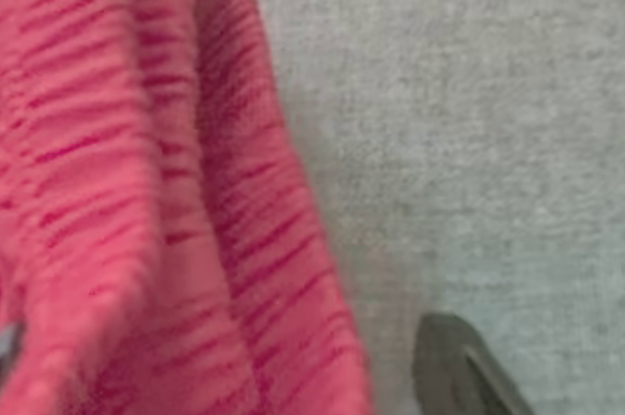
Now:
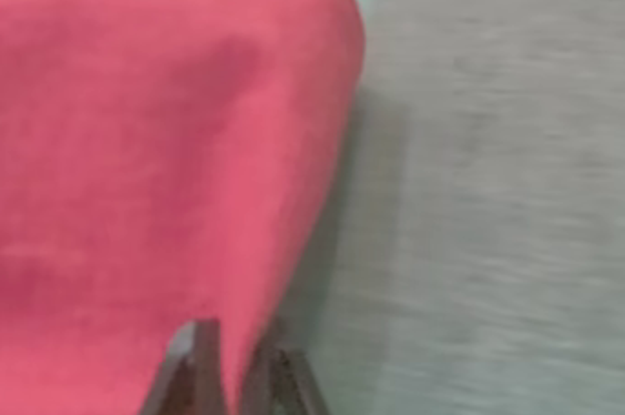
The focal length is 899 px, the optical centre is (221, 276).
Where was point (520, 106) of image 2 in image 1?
[280, 74]
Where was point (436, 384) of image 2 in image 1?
hidden
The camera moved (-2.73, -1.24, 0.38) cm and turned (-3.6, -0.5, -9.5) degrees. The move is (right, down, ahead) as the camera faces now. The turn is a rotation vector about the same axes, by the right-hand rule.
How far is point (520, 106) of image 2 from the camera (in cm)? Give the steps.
In image 1: (280, 74)
Lens distortion: small
Without the rotation = (280, 74) rotated by (3.6, 0.5, 9.5) degrees = (327, 27)
Shift in x = 327 − 520 = -193 px
Pixels from centre = 327 − 221 = 106 px
Depth = (focal length × move right − pixels from centre × move ahead) ÷ shift = (899 × (-2.73) − 106 × 0.38) ÷ (-193) = (-2454.27 − 40.28) ÷ (-193) = -2494.55 ÷ (-193) = 12.9 cm
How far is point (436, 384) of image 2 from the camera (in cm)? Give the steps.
In image 1: hidden, so can't triangulate
Depth by eye ≈ 10.4 cm
